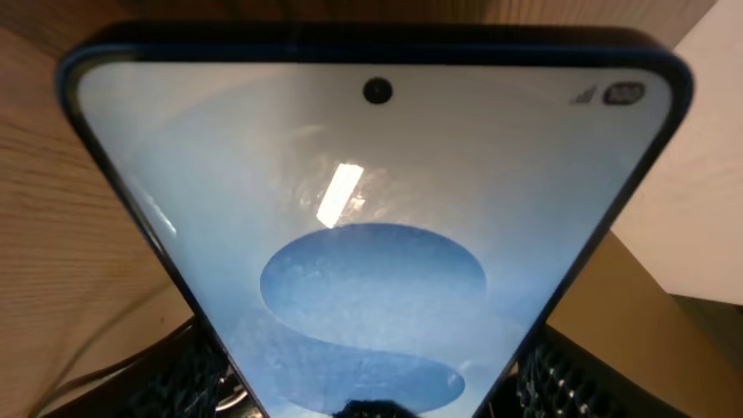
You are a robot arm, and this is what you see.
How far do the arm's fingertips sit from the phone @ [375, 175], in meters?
0.055
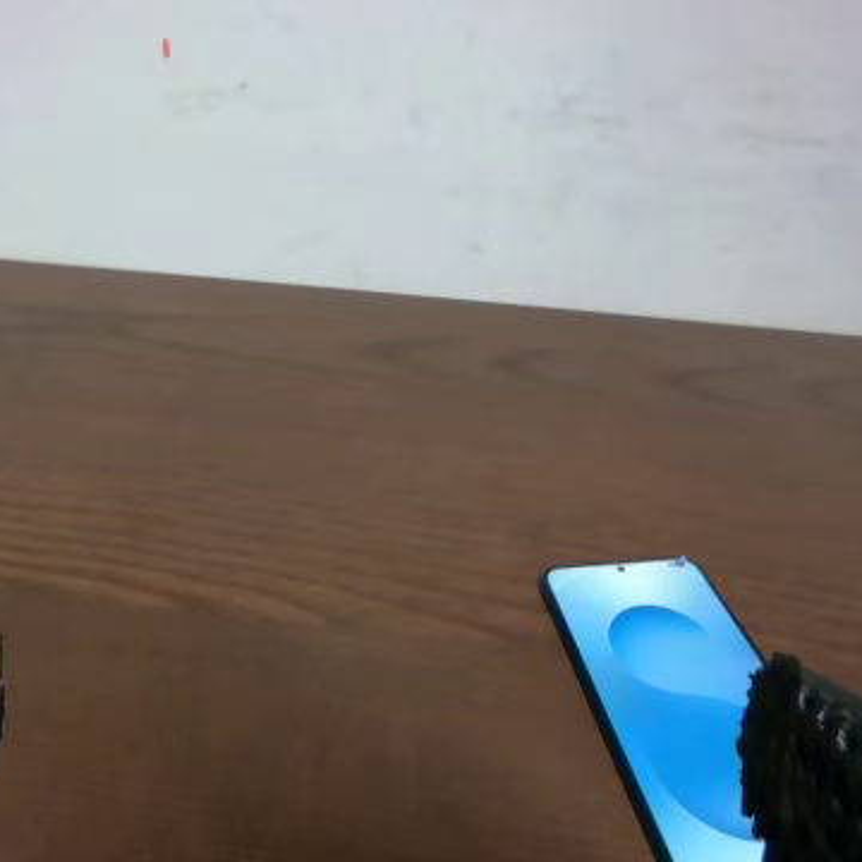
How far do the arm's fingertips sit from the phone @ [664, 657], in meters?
0.247
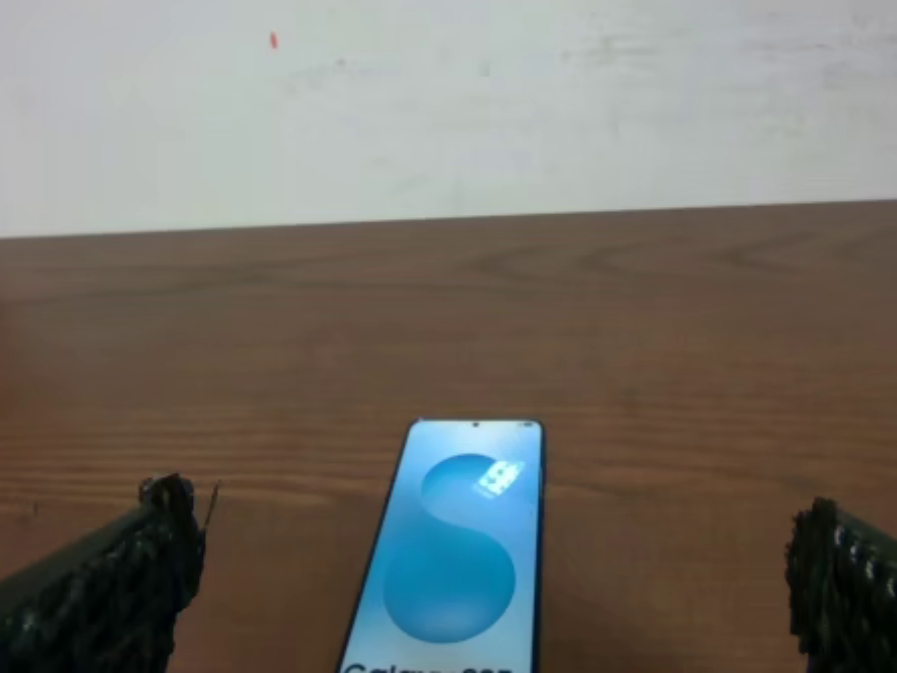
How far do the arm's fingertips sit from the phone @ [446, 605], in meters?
0.187
